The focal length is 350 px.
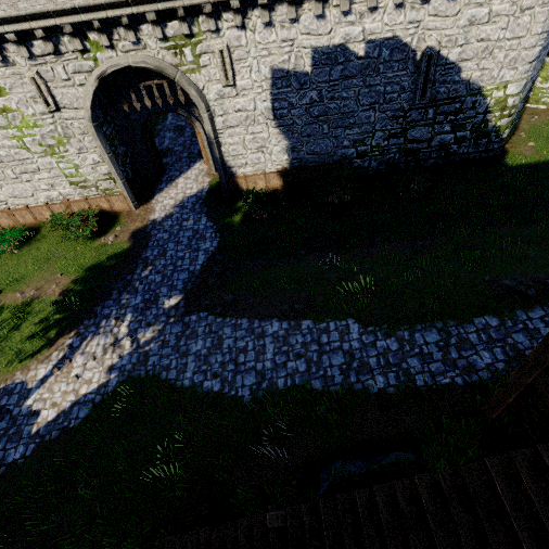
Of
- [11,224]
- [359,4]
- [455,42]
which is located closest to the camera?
[359,4]

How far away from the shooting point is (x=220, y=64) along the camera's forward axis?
14288 mm

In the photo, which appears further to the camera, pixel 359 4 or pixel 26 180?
pixel 26 180

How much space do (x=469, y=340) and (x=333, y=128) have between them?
458 inches

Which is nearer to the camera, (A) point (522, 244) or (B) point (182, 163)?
(A) point (522, 244)

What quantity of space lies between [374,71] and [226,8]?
20.9ft

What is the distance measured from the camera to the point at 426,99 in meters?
15.9

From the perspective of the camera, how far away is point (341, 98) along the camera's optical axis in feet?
51.5

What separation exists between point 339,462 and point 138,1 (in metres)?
15.7

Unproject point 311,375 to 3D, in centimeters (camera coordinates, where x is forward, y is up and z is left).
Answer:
(1024, -306, -114)

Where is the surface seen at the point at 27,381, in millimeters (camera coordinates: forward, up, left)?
(12503, -3826, 8721)

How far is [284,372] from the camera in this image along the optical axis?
34.7ft

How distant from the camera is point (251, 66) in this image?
14.5 meters

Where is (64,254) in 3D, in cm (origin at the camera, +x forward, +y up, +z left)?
(1706, 90, 999)

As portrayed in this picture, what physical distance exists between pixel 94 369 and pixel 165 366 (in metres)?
2.64

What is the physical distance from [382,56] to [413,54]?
4.39 feet

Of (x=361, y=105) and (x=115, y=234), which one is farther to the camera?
(x=115, y=234)

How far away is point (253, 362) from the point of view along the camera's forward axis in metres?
11.2

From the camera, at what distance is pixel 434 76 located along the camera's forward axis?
1528cm

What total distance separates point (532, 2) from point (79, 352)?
21.9 metres

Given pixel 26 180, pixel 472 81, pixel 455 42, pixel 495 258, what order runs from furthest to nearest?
pixel 26 180
pixel 472 81
pixel 455 42
pixel 495 258

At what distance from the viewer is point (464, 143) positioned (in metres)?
17.7

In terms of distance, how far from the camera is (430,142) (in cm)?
1754
